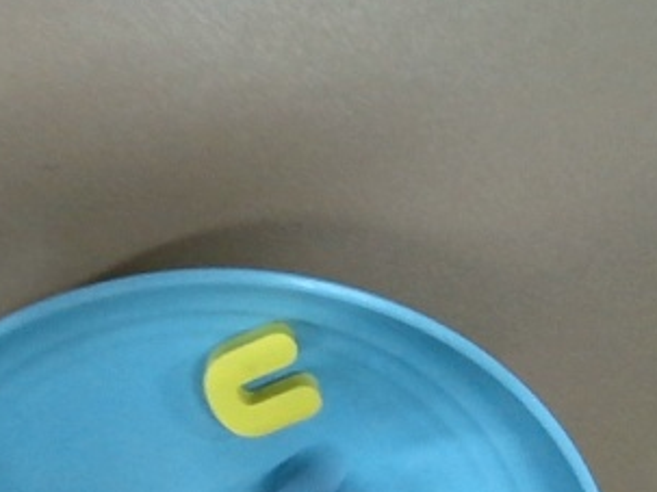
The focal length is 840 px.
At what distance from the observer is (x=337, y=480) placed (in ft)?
0.68

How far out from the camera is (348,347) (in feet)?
0.65

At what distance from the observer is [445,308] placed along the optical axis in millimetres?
206

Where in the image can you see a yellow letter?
(233, 395)

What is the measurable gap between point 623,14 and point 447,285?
69 millimetres

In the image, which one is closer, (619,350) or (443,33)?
(443,33)

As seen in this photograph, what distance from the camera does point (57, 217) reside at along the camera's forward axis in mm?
188

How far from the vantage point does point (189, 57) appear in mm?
186

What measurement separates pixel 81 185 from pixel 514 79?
0.326 feet

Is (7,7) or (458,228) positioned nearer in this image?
(7,7)

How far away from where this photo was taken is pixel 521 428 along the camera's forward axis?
197 mm

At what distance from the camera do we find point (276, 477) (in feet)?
0.67

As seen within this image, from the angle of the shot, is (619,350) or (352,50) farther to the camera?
(619,350)

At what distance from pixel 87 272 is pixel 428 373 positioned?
83 millimetres

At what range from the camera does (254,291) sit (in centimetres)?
18.0

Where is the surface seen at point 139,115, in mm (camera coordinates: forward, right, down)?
(187, -42, -29)

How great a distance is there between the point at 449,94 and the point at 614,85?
1.45 inches

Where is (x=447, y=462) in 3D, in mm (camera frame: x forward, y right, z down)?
(208, 29, 54)
